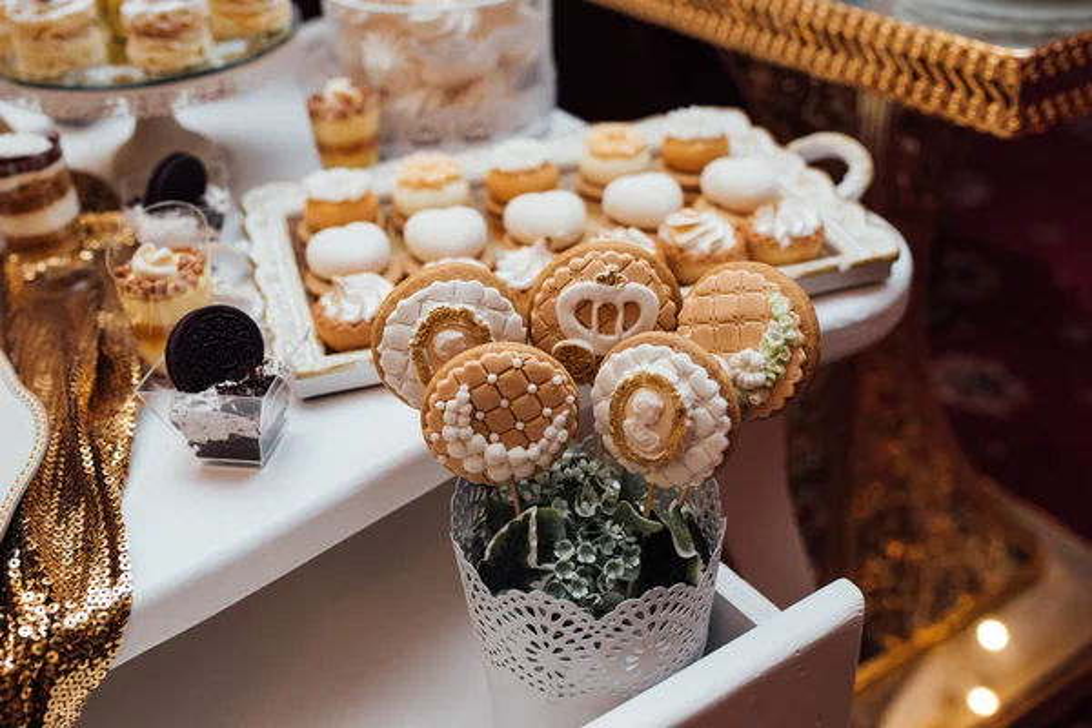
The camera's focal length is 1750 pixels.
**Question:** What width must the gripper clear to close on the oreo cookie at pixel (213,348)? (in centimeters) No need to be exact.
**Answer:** Somewhere near 5cm.

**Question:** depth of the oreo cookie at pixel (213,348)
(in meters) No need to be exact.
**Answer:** The depth is 0.82m.

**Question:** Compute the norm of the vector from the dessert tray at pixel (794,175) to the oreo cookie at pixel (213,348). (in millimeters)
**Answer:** Estimated: 381mm.

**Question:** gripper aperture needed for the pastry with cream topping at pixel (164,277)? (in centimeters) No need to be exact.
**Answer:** Something like 5cm.

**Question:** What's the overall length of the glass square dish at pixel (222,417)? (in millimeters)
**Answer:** My estimate is 71mm.

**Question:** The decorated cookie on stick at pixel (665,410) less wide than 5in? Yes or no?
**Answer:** Yes.

